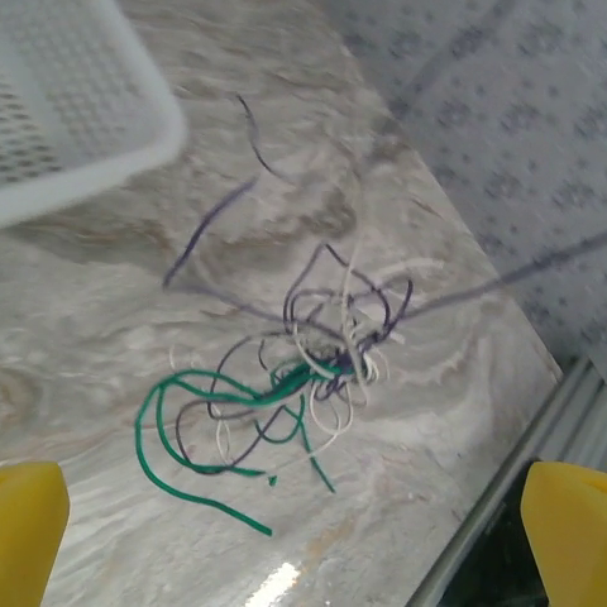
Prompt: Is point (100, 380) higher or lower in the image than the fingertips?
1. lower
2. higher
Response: 2. higher

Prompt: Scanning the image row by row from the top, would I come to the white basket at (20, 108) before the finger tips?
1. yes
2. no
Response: 1. yes

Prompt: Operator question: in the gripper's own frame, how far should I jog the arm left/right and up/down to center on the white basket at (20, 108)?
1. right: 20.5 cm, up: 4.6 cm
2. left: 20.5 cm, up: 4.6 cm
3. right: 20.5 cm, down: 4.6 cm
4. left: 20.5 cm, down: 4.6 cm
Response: 2. left: 20.5 cm, up: 4.6 cm

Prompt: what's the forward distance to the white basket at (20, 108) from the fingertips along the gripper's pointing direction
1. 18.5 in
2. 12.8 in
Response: 2. 12.8 in

